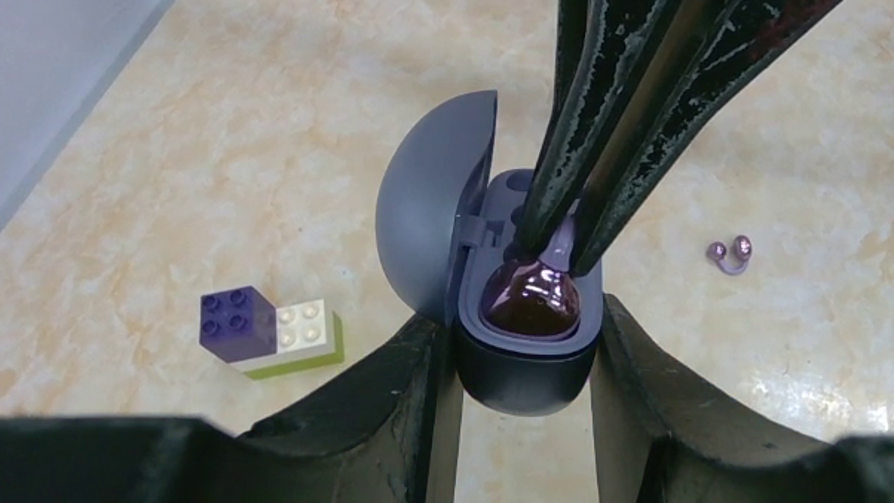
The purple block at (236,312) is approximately 4.3 cm in width.
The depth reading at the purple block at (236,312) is 37.7 cm.
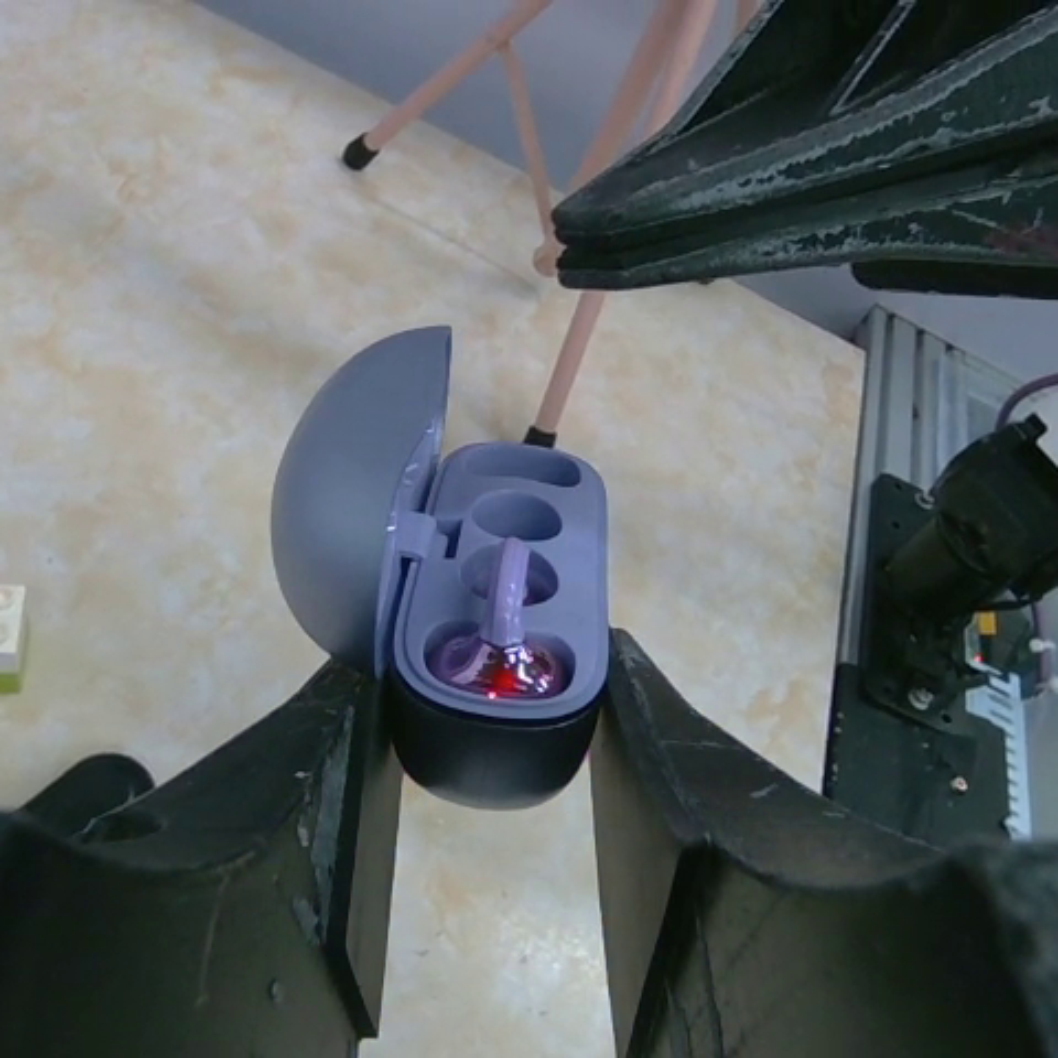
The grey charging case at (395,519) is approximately 5.9 cm in width.
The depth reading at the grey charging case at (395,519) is 12.2 cm.
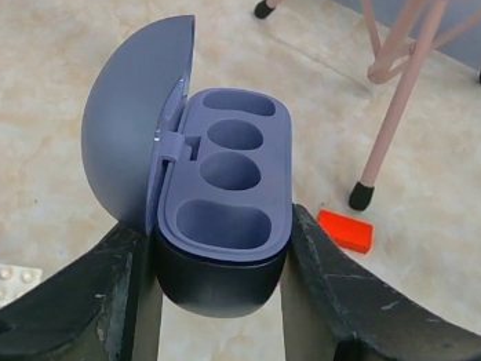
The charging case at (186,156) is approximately 5.7 cm in width.
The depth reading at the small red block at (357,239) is 53.3 cm.
